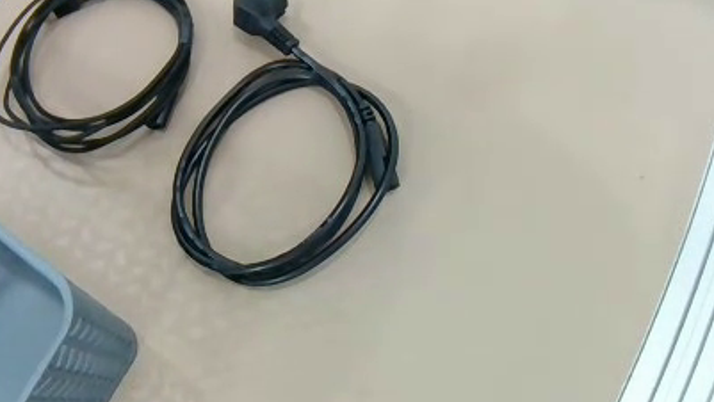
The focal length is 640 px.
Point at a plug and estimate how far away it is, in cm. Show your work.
Position in the image: (262, 2)
Opposite edges: (236, 24), (283, 13)
Size in pixels = √((283 − 236)² + (24 − 13)²) = 48 px
True size ≈ 3.5 cm
Depth = focal length × true size ÷ size in pixels = 640 × 3.5 ÷ 48 = 46.7 cm
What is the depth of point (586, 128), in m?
0.445
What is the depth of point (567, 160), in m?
0.439
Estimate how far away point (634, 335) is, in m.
0.412
